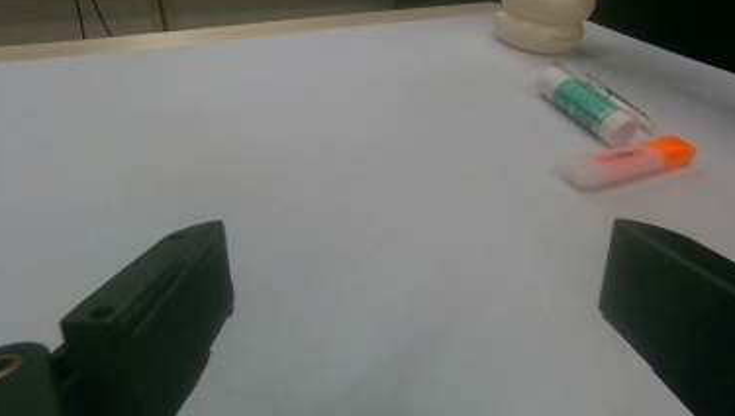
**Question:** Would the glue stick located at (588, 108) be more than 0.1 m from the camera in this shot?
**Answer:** yes

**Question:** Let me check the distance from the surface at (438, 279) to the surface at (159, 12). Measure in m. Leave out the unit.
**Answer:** 1.469

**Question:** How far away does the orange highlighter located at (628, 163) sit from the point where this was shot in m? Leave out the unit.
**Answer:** 0.285

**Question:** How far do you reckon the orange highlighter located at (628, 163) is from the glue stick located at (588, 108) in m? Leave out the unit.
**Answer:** 0.068

